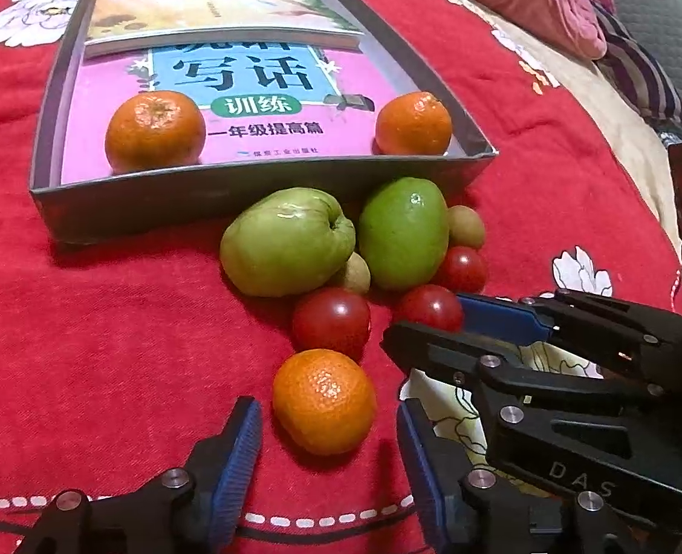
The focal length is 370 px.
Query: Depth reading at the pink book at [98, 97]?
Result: 15.6 centimeters.
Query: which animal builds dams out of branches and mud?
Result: The beaver
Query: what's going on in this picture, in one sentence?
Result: Black gripper jaws are positioned around an orange citrus fruit on a red cloth, with more small round produce and an open box of books behind it.
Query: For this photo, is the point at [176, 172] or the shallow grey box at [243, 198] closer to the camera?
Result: The point at [176, 172].
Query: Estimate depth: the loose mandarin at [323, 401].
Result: 11.2 centimeters.
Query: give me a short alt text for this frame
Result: Assorted fruit and a box of books on a red floral cloth, with black gripper jaws in the foreground.
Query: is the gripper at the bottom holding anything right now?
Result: No, nothing gripped yet
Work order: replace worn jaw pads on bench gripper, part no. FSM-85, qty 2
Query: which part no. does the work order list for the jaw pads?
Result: The work order lists part no. FSM-85.
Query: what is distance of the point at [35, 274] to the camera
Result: 10.8 centimeters.
